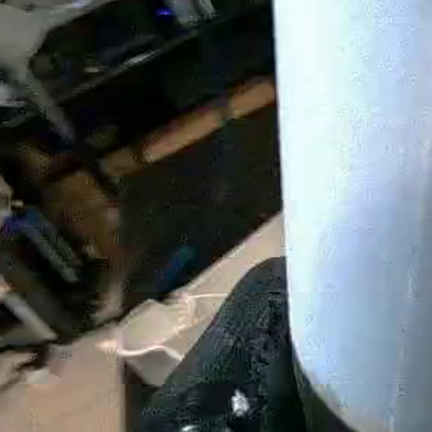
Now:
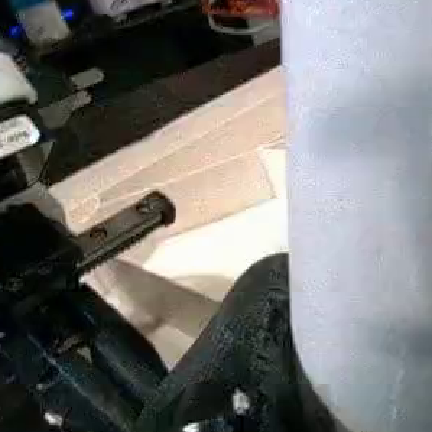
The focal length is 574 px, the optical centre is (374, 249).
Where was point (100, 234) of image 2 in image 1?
hidden
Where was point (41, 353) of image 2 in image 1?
out of view
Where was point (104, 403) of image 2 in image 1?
out of view
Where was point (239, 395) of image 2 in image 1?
on the gripper
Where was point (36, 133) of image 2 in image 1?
hidden
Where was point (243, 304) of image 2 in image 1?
on the gripper
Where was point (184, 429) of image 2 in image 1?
on the gripper
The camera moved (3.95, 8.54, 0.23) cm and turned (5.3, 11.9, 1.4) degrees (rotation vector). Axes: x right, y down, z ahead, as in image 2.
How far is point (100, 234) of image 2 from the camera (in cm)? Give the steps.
In image 1: hidden, so can't triangulate
Depth by eye: about 23.5 cm
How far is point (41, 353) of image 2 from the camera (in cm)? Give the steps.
In image 1: out of view, so can't triangulate
Depth by eye: about 20.5 cm
